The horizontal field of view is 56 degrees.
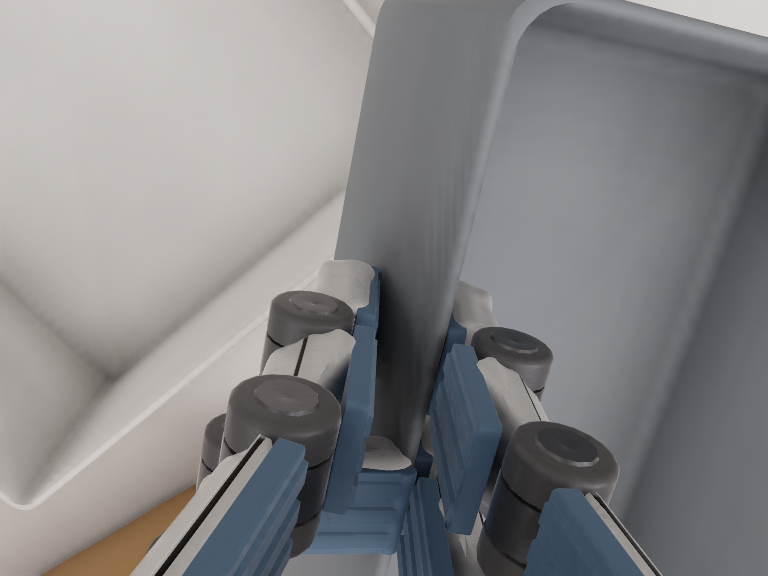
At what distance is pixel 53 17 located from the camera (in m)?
0.40

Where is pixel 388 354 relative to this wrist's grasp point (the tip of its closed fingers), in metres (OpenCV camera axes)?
(0.001, -0.011, 0.002)

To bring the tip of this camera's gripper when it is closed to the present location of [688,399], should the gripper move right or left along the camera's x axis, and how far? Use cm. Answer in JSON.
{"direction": "right", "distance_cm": 10.1}

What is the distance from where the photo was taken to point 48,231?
0.44 meters

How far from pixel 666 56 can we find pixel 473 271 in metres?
0.08

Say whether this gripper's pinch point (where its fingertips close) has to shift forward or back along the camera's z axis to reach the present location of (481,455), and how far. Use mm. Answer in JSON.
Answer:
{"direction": "back", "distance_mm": 46}

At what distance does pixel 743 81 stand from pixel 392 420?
0.491 ft

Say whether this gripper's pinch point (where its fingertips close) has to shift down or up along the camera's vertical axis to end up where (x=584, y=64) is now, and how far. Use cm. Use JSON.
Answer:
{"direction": "up", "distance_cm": 8.5}

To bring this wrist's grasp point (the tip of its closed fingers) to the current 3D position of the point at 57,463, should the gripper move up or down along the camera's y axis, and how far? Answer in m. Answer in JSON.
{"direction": "down", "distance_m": 0.069}

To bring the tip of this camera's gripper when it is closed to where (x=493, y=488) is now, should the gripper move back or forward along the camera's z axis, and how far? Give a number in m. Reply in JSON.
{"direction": "back", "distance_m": 0.035}

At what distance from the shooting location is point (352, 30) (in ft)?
1.33

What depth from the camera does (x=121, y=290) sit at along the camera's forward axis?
458 millimetres

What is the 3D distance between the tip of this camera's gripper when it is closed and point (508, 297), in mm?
79

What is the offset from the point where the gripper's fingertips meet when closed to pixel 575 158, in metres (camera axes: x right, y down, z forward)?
(0.054, -0.061, 0.056)

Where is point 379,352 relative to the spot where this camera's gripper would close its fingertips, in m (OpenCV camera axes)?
(-0.001, -0.011, 0.007)

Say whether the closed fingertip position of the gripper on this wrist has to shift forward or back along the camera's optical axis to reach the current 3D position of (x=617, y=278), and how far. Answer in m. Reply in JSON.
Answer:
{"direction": "forward", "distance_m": 0.077}

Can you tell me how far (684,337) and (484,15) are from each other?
0.521ft

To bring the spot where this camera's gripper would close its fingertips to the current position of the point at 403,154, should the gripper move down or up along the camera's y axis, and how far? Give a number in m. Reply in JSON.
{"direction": "up", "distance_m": 0.052}

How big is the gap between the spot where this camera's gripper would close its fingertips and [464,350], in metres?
0.03

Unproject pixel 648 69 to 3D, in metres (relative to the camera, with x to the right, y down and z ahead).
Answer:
(0.073, -0.061, 0.199)
